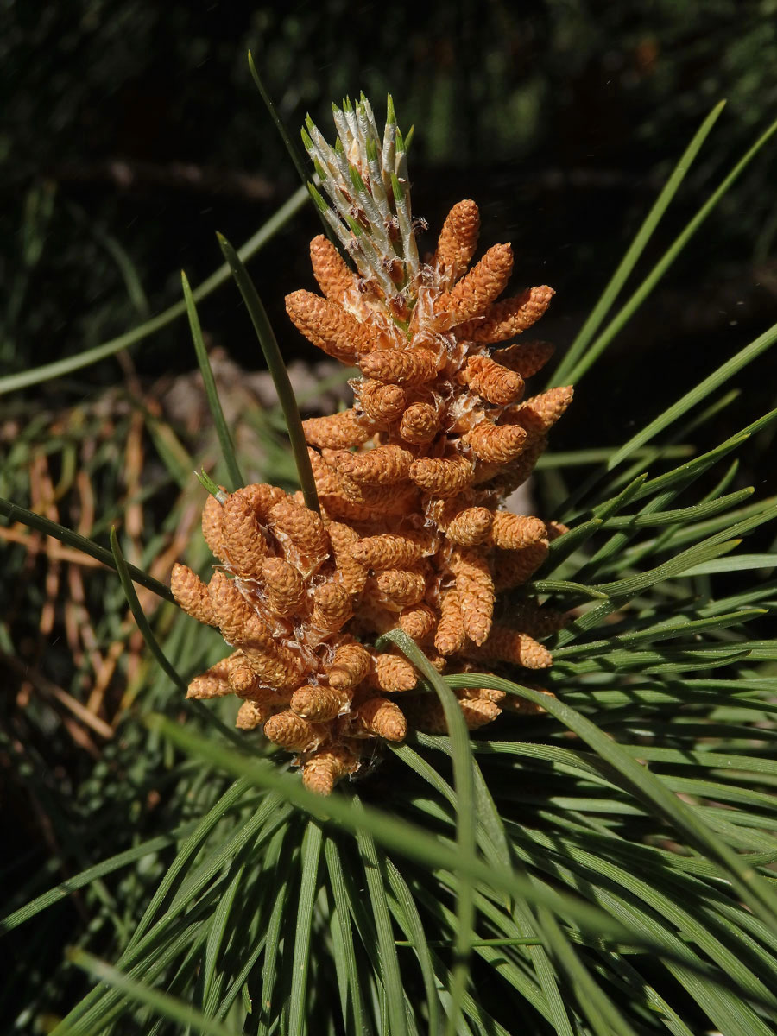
Give me the range from the camera to the pine candle. Answer in centimetres. Answer: 15.6 cm.
What's the distance from my viewpoint to the spot at pixel column 475, row 574? Answer in centimetres. Answer: 16.3 cm.
How far back from the lens is the spot at pixel column 527, row 773? Answer in centimetres. Answer: 18.3 cm.
Give the depth of the spot at pixel column 423, row 881 relative to the camera. Answer in centimetres. Answer: 17.4 cm.
